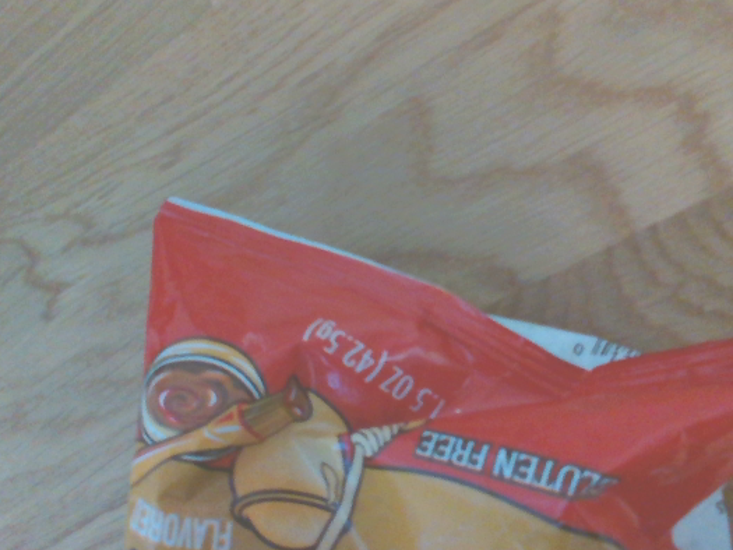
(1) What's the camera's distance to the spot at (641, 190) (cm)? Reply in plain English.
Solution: I'd estimate 17.2 cm.
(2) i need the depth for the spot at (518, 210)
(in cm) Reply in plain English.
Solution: Around 18.2 cm.
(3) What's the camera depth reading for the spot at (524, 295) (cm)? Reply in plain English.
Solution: About 17.9 cm from the camera.
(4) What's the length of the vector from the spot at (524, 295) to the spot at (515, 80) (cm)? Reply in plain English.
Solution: Best guess: 4.7 cm.
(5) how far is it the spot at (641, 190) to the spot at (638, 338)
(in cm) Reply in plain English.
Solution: Roughly 3.0 cm.
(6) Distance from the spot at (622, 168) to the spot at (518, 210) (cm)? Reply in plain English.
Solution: I get 2.3 cm.
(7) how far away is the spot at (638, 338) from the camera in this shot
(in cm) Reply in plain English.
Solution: About 17.0 cm.
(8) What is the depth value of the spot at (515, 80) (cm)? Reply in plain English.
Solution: 18.5 cm.
